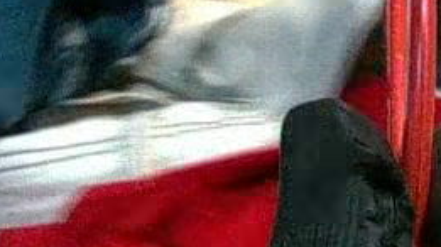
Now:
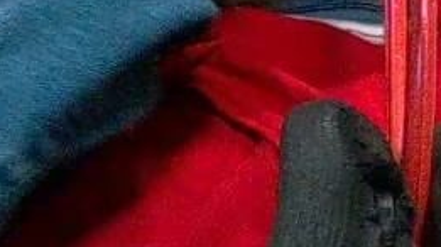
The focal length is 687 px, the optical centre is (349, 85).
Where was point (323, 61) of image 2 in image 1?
out of view
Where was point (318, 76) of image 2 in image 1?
out of view
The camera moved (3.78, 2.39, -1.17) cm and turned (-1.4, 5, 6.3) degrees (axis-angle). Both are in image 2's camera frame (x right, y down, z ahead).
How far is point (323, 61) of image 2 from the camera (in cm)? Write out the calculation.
Match in image 1: out of view, so can't triangulate
Depth ≈ 29.2 cm
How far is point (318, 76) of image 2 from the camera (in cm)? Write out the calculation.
Match in image 1: out of view, so can't triangulate
Depth ≈ 28.3 cm
